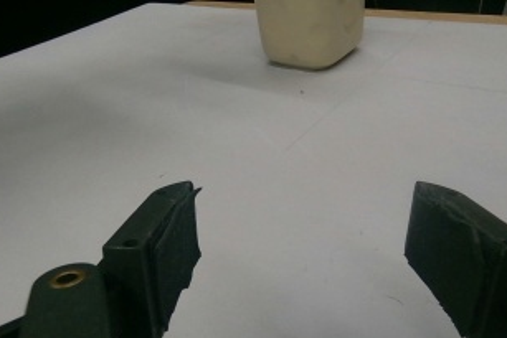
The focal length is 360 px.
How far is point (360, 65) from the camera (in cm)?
32.6
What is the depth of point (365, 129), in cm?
24.5
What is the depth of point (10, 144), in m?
0.30
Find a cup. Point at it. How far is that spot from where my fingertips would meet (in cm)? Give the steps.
Where the fingertips would meet: at (302, 218), depth ≈ 11.2 cm
Cup: at (309, 30), depth ≈ 30.0 cm
Ahead = object depth − fingertip depth = 30.0 − 11.2 = 18.8 cm
Right of the fingertips ≈ 2.1 cm
Down from the fingertips ≈ -14.7 cm
Straight-line distance = √(ahead² + right² + down²) = √(18.8² + 2.1² + (-14.7)²) = 24.0 cm
